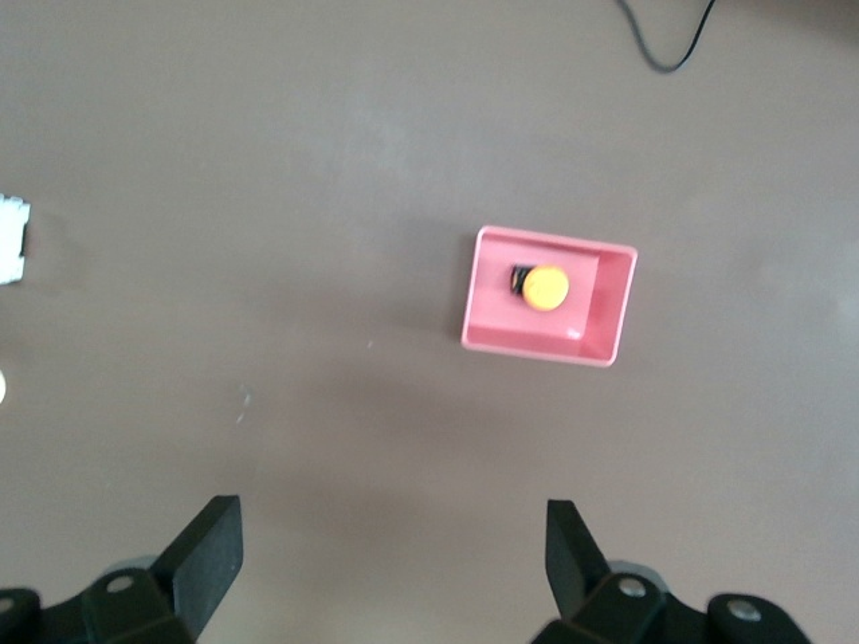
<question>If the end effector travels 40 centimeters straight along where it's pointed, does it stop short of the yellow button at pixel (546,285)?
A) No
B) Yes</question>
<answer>A</answer>
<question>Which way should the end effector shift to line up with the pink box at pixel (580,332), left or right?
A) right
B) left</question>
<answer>A</answer>
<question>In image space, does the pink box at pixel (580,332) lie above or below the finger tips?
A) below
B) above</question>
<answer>B</answer>
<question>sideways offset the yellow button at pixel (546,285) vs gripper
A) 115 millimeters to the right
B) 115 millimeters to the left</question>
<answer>A</answer>
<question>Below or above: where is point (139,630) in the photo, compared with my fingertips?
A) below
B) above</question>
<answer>A</answer>
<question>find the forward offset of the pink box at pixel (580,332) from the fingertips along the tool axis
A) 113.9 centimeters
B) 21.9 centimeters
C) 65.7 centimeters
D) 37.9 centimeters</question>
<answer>D</answer>
